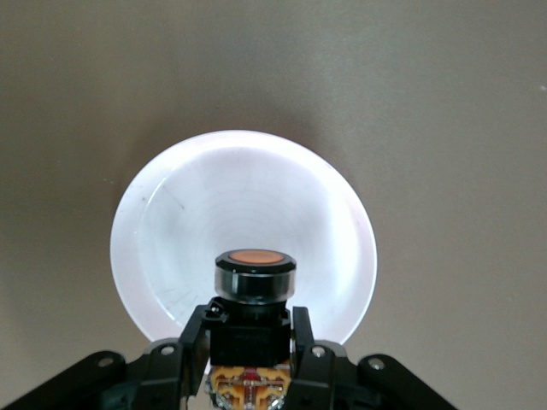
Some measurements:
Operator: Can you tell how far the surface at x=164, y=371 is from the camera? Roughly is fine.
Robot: 0.11 m
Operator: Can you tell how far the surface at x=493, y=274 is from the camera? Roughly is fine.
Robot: 0.24 m
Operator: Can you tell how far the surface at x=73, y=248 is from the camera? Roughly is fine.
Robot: 0.25 m
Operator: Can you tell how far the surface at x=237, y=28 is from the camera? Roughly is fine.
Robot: 0.21 m
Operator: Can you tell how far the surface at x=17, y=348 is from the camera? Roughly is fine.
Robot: 0.28 m
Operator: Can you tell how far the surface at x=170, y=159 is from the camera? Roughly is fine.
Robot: 0.22 m
